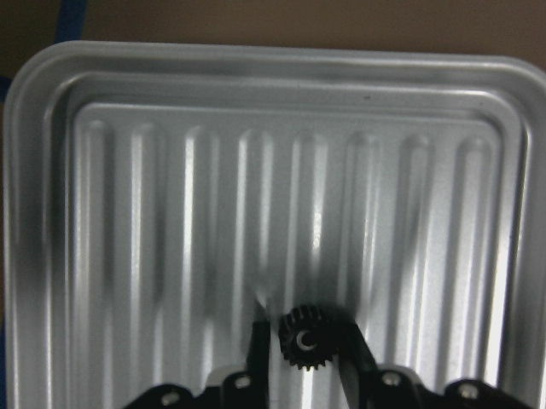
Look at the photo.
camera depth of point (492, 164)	14.4 cm
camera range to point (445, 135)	14.3 cm
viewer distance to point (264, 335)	14.5 cm
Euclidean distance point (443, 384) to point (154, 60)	16.1 cm
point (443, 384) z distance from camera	15.2 cm
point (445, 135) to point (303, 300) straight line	8.1 cm
